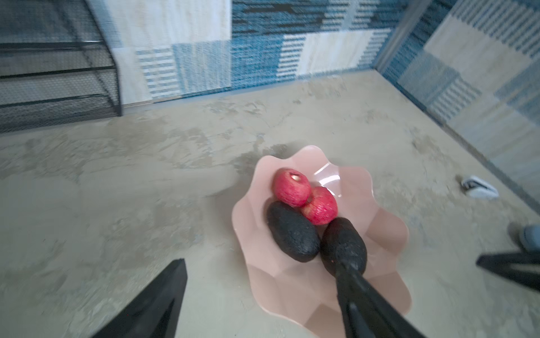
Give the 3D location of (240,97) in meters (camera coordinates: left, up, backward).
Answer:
(0.048, 0.156, -0.481)

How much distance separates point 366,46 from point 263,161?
0.583 m

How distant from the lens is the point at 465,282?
31.6 cm

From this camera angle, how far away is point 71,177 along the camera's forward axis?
31.7 cm

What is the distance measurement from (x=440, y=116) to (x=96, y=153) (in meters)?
0.898

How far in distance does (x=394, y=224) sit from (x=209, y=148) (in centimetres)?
34.3

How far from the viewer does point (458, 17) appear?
497mm

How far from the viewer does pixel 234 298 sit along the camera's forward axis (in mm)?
260

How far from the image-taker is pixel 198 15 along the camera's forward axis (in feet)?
1.216

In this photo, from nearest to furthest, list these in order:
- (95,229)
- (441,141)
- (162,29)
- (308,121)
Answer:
(95,229), (162,29), (308,121), (441,141)

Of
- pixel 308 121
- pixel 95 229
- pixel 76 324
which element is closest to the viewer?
pixel 76 324

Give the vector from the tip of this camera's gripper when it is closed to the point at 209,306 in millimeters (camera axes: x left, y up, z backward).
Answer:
(65, -126, -157)

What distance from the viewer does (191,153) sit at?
14.73 inches

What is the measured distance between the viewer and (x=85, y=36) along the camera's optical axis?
1.030 feet

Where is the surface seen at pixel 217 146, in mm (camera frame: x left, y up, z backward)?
(87, 33, -392)

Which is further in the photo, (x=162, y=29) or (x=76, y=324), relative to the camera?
(x=162, y=29)

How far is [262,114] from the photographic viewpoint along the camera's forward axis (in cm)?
46.1

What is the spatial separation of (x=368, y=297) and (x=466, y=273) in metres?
0.427

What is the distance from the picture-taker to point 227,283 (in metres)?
0.267

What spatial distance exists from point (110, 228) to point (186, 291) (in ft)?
0.478

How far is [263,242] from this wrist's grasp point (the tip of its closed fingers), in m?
0.194

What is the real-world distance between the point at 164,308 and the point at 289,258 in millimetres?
240

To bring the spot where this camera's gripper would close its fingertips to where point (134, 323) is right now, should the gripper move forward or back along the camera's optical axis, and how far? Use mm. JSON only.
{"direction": "back", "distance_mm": 35}

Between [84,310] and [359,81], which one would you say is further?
[359,81]

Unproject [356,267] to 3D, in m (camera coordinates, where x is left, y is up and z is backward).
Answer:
(-0.123, -0.123, -0.239)

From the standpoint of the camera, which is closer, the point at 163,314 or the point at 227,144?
the point at 163,314

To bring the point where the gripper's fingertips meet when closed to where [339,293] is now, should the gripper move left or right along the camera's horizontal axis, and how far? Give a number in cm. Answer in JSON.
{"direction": "right", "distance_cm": 4.0}
